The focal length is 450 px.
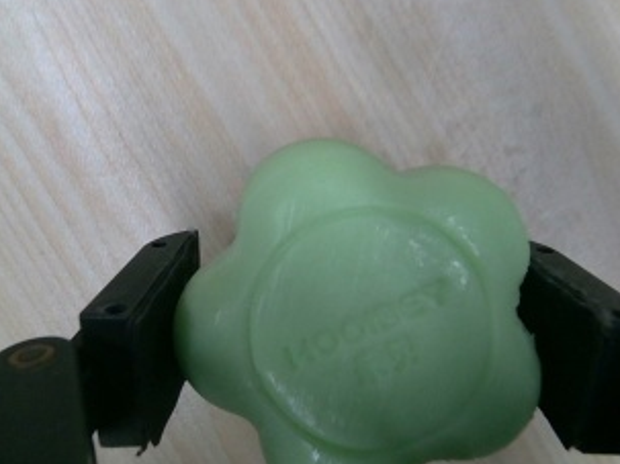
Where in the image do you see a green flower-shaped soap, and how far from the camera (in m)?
(363, 313), 0.066 m

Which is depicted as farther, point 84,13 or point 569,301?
point 84,13

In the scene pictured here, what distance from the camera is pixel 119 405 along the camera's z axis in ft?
0.219

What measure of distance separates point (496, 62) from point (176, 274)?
0.289 ft

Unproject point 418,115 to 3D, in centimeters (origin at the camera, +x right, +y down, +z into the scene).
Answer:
(2.6, -2.8, 10.8)

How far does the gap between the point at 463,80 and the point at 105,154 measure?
89 mm

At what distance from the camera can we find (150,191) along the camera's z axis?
0.110m

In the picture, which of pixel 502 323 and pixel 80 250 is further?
pixel 80 250

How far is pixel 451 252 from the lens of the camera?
0.218ft

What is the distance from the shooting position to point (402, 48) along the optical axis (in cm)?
10.5

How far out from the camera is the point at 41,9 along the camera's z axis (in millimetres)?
101

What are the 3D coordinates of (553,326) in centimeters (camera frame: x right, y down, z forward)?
(4.1, 1.6, 7.5)

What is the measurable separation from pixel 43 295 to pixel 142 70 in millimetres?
63

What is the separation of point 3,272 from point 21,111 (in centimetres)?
4.2

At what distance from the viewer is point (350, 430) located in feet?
0.215

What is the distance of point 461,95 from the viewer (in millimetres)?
108

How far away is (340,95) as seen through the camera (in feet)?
0.350
